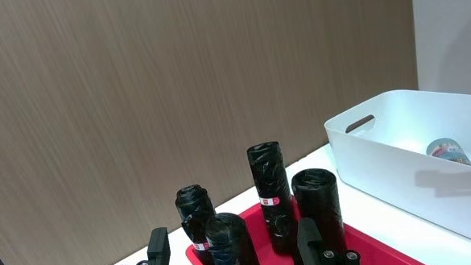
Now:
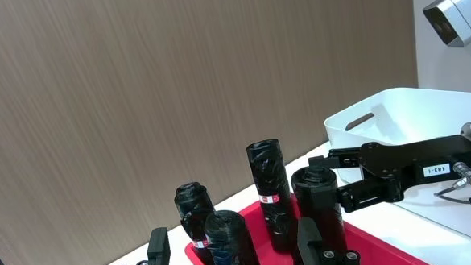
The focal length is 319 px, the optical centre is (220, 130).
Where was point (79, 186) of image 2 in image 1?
[80, 188]
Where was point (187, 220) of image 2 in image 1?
[188, 222]
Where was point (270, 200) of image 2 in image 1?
[270, 202]
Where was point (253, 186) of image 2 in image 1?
[253, 188]
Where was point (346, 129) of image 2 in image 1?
[346, 131]
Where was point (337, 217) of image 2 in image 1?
[337, 220]
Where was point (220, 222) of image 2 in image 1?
[220, 225]
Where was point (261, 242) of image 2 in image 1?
[261, 244]
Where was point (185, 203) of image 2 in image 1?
[186, 205]
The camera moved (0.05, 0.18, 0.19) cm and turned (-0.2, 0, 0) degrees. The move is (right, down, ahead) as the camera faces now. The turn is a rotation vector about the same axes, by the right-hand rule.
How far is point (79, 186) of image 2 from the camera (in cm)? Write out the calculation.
Match in image 1: (80, 188)
Lens distortion: small
With the camera's turn undone = (80, 188) rotated by (0.2, 0, 0) degrees = (80, 187)
Disparity in x = 80 − 79 = 1 px, too small to triangulate
Estimated depth ≈ 51.4 cm
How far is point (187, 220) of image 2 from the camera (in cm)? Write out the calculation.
Match in image 1: (188, 222)
Lens distortion: small
With the camera's turn undone = (188, 222) rotated by (0.2, 0, 0) degrees = (188, 221)
Disparity in x = 188 − 187 = 1 px, too small to triangulate
Estimated depth ≈ 36.8 cm
